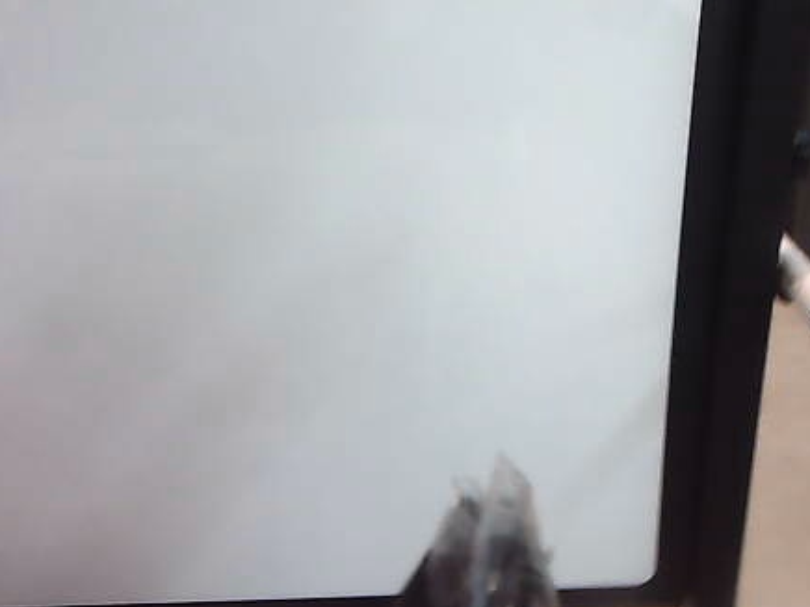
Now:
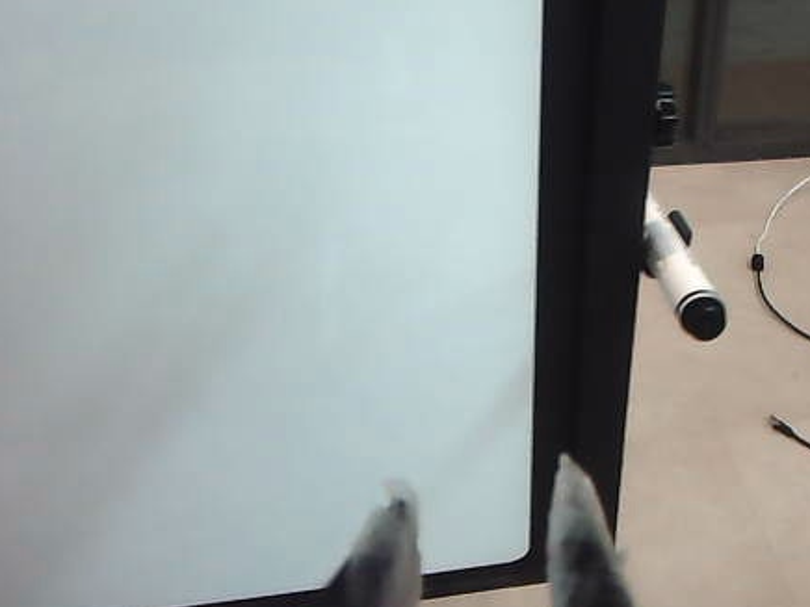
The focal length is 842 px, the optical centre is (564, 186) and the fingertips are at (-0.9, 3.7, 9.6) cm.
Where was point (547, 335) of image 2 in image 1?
[681, 354]
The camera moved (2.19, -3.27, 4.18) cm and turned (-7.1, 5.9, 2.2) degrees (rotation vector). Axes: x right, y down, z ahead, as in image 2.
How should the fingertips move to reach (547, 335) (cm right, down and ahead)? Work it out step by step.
Match in image 1: (681, 354)
Lens distortion: small
Without the rotation = (681, 354) rotated by (7.1, -5.9, -2.2) degrees = (596, 244)
Shift in y = 244 - 335 = -91 px
Pixels from centre = 244 - 186 = 58 px
Depth = (focal length * move down - pixels from centre * move ahead) / shift = (842 * (-3.27) - 58 * 4.18) / (-91) = (-2753.34 - 242.44) / (-91) = -2995.78 / (-91) = 32.9 cm
Right of the camera = (x - centre x) * depth / focal length = (547 - 564) * 32.9 / 842 = -0.7 cm
Down from the camera = (y - centre y) * depth / focal length = (335 - 186) * 32.9 / 842 = 5.8 cm
From the fingertips = (right, down, depth) - fingertips = (-0.7, 5.8, 32.9) - (-0.9, 3.7, 9.6) = (0.2, 2.1, 23.3) cm
If I closed now, would that point be between the fingertips? no
